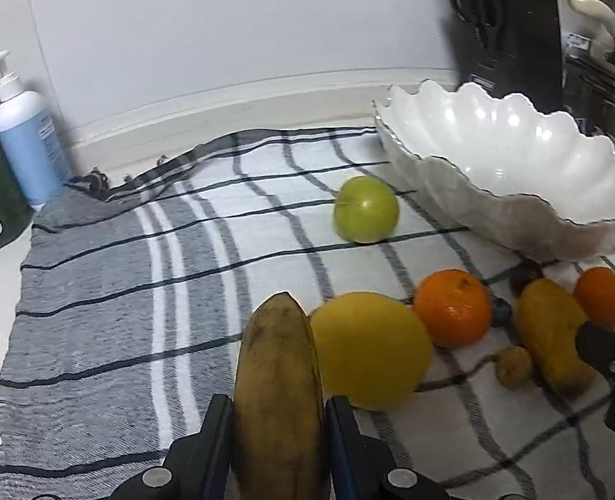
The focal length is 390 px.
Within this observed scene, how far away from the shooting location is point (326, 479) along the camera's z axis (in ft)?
0.308

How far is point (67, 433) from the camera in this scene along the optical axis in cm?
16.6

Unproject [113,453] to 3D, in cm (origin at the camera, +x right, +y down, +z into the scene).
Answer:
(-10.2, 10.4, 16.2)

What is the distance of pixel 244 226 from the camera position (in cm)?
30.7

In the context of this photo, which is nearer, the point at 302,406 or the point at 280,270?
the point at 302,406

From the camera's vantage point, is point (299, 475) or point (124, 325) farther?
point (124, 325)

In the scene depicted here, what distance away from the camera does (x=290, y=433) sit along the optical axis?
9.7 centimetres

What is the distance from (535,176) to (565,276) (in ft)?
0.526

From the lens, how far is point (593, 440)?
156 millimetres

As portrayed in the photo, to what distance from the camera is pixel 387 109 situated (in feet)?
1.154

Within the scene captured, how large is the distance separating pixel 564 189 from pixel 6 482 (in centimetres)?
54.1

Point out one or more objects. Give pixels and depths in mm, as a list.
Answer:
- banana (279, 435): 97 mm
- blue pump bottle (24, 133): 292 mm
- checked cloth (95, 335): 223 mm
- small brown fruit (514, 365): 184 mm

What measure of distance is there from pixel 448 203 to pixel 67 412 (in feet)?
0.933

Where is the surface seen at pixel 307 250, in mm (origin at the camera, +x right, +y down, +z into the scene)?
(0, 0, 282)

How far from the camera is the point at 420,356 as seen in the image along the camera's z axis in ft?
0.548

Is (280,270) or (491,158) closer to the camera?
(280,270)

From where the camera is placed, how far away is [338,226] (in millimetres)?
275

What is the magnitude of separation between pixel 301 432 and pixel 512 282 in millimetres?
207
